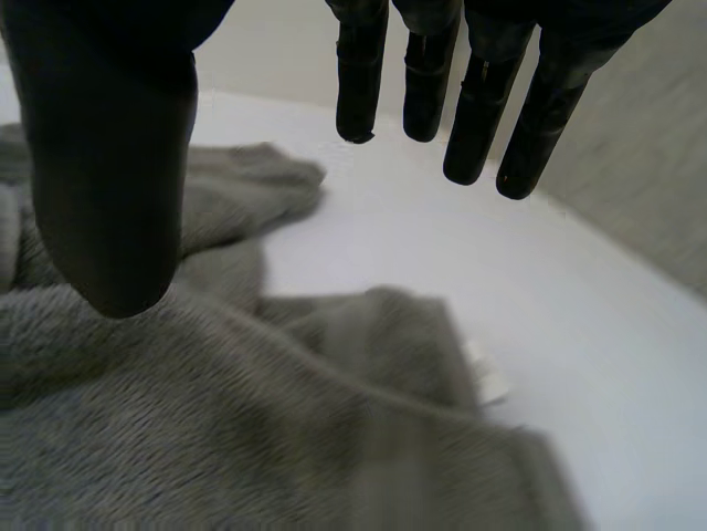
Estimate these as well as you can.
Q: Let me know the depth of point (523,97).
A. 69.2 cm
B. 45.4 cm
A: A
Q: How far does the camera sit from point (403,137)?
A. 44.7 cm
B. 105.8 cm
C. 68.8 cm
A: C
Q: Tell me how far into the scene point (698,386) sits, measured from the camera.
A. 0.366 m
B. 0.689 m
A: A
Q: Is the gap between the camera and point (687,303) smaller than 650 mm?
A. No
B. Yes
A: B
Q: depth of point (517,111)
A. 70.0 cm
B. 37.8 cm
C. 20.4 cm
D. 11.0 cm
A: A
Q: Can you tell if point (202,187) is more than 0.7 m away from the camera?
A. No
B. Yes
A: A
